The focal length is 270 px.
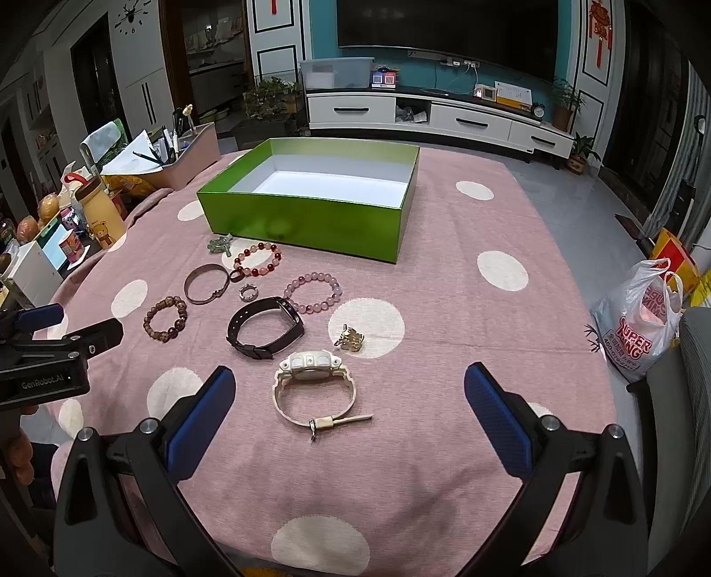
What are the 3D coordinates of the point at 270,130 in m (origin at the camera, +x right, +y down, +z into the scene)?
(-0.550, -1.065, 1.569)

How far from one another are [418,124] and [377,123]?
28.7cm

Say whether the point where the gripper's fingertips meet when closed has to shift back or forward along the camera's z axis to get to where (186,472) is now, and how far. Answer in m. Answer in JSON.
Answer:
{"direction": "back", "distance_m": 0.071}

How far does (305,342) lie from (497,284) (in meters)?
0.224

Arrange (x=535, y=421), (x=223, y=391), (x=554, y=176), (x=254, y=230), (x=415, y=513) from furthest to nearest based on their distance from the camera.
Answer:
1. (x=554, y=176)
2. (x=254, y=230)
3. (x=415, y=513)
4. (x=223, y=391)
5. (x=535, y=421)

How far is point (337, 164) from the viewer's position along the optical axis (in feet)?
1.466

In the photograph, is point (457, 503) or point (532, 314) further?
point (532, 314)

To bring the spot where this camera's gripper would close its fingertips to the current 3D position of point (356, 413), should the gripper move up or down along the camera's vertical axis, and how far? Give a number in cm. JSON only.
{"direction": "down", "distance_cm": 6.5}

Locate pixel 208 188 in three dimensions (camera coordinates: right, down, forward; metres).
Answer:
(-0.205, -0.143, 0.335)

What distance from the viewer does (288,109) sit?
65.29 inches

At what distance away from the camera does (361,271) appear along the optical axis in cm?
30.8

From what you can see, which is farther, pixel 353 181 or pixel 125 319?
pixel 353 181

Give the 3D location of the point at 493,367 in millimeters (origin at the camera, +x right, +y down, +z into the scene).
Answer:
(132, 74, 224)

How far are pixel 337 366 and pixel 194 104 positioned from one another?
3.087 meters

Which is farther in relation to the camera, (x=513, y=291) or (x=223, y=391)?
(x=513, y=291)

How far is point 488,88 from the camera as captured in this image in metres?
1.448

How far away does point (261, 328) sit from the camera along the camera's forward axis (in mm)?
261

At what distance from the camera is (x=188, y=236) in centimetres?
37.0

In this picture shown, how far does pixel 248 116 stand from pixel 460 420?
2217 mm

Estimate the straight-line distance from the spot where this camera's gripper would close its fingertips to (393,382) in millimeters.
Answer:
108

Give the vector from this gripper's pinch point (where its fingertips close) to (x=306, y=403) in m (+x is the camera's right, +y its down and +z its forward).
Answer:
(-0.039, 0.059, 0.082)

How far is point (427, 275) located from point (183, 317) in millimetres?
281

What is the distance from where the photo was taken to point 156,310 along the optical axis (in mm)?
275

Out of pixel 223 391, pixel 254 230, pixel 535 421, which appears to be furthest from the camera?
pixel 254 230

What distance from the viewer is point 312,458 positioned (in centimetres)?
18.1

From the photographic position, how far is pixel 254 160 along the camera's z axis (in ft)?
1.369

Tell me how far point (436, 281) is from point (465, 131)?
1805 mm
